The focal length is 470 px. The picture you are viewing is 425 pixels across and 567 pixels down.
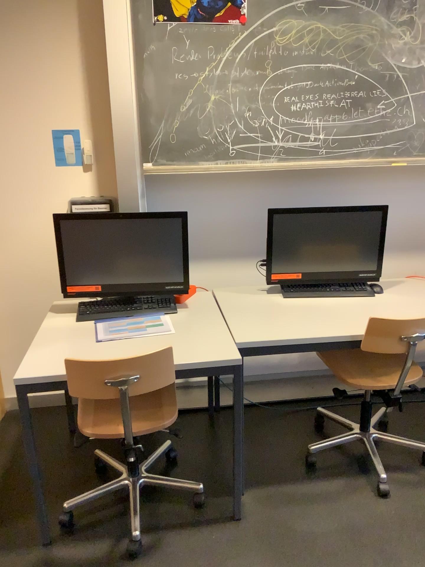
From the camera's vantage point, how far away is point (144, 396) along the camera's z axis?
6.23 ft

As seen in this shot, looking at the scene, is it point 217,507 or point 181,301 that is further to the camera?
point 181,301

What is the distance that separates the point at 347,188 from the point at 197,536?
1.92 meters

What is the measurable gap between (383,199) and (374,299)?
72cm

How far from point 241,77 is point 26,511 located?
2149 mm

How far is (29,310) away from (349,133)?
1.94 m

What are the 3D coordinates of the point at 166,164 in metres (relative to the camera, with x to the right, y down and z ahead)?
(-0.22, -0.55, 2.29)

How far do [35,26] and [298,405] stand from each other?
2384 millimetres

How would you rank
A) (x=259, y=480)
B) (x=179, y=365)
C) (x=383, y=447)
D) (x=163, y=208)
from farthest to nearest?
(x=163, y=208) > (x=383, y=447) > (x=259, y=480) > (x=179, y=365)

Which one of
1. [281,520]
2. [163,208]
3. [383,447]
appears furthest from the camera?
[163,208]

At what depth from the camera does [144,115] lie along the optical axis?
2.20 metres

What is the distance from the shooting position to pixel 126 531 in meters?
1.87

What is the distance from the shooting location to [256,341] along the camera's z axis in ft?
6.21

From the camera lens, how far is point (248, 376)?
111 inches

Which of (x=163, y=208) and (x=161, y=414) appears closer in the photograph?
(x=161, y=414)

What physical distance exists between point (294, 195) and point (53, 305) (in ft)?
4.64

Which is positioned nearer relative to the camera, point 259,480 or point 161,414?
point 161,414

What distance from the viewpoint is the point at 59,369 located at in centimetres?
166

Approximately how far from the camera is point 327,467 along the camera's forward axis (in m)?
2.18

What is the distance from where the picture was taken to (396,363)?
217cm

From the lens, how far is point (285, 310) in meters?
2.17

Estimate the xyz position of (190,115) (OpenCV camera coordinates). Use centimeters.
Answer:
(-10, -76, 222)

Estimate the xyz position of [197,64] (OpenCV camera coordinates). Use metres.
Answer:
(-0.07, -0.97, 2.16)
